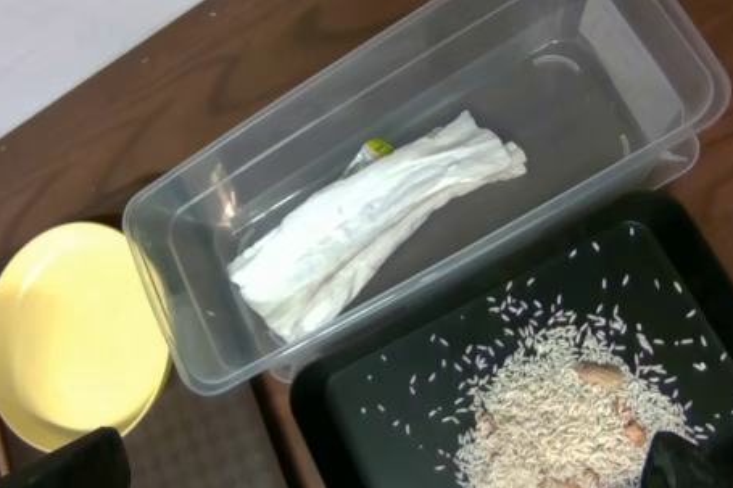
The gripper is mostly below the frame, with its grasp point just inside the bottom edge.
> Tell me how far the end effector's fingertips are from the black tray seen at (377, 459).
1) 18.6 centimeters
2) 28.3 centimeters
2) 28.3 centimeters
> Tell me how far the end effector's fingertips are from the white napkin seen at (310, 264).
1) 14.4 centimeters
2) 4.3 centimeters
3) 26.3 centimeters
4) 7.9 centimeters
3) 26.3 centimeters
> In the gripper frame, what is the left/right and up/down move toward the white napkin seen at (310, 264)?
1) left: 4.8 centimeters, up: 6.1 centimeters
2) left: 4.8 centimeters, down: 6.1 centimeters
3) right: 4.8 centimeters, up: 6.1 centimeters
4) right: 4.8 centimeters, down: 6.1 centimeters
2) left: 4.8 centimeters, down: 6.1 centimeters
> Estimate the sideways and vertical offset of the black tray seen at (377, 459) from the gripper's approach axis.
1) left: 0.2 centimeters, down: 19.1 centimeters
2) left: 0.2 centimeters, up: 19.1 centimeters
1) left: 0.2 centimeters, down: 19.1 centimeters
